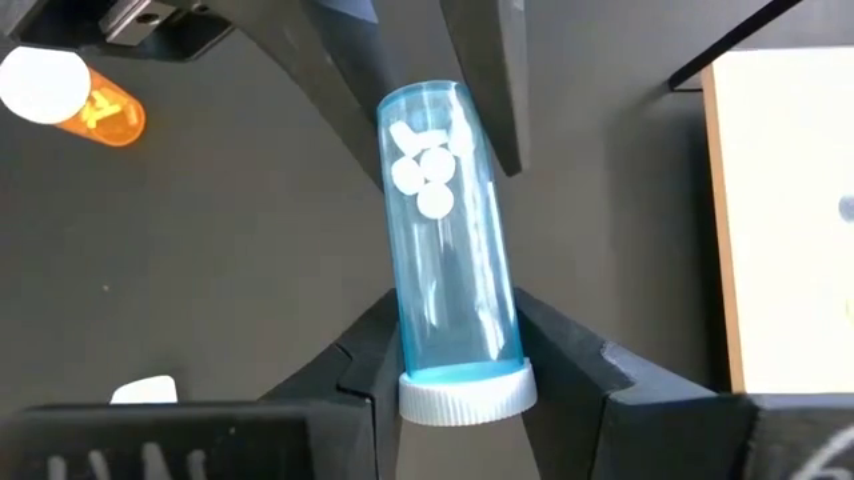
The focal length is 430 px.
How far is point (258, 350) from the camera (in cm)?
29.8
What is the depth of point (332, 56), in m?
0.091
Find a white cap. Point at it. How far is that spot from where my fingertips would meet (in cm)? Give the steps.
Where the fingertips would meet: pixel (466, 308), depth: about 10.9 cm
White cap: pixel (475, 402), depth: about 7.1 cm
Forward = object depth - fingertip depth = 7.1 - 10.9 = -3.8 cm
Right of the fingertips: about -0.2 cm
Down from the fingertips: about 0.9 cm
Straight-line distance = sqrt(forward^2 + right^2 + down^2) = sqrt((-3.8)^2 + (-0.2)^2 + 0.9^2) = 3.9 cm
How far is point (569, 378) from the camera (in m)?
0.069
